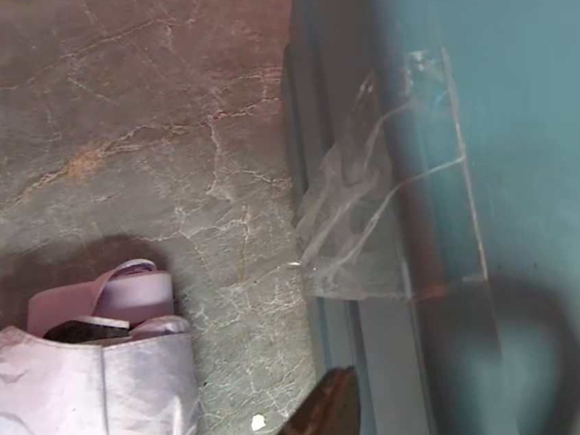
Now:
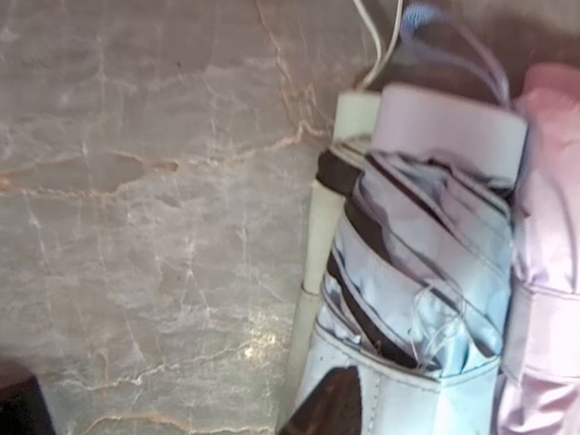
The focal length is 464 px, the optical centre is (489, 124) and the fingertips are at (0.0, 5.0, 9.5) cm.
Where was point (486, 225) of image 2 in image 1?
out of view
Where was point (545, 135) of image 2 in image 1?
[0, 376]
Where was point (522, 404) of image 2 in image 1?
out of view
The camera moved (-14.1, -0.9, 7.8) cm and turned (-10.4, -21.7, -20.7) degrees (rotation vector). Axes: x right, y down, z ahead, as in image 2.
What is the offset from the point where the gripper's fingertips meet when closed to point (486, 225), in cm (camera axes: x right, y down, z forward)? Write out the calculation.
Same point in image 1: out of view, so can't triangulate
Estimated depth ≈ 14.9 cm
Right of the camera = (x − centre x) × depth ÷ focal length = (486 − 489) × 14.9 ÷ 464 = -0.1 cm
Down from the camera = (y − centre y) × depth ÷ focal length = (225 − 124) × 14.9 ÷ 464 = 3.2 cm
Offset = (right, down, depth) − fingertips = (-0.1, 3.2, 14.9) − (0.0, 5.0, 9.5) = (-0.1, -1.8, 5.4) cm
Between the fingers? no
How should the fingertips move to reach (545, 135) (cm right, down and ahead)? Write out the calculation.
Same point in image 1: (0, 376)
Lens distortion: small
With the camera's turn undone = (0, 376) rotated by (10.4, 21.7, 20.7) degrees = (259, 123)
Parallax in x = 259 − 545 = -286 px
Pixels from centre = 259 − 489 = -230 px
Depth = (focal length × move right − pixels from centre × move ahead) ÷ parallax = (464 × (-14.1) − (-230) × 7.8) ÷ (-286) = (-6542.4 − (-1794)) ÷ (-286) = -4748.4 ÷ (-286) = 16.6 cm
Right of the camera = (x − centre x) × depth ÷ focal length = (545 − 489) × 16.6 ÷ 464 = 2.0 cm
Down from the camera = (y − centre y) × depth ÷ focal length = (135 − 124) × 16.6 ÷ 464 = 0.4 cm
Offset = (right, down, depth) − fingertips = (2.0, 0.4, 16.6) − (0.0, 5.0, 9.5) = (2.0, -4.6, 7.1) cm
Between the fingers? no
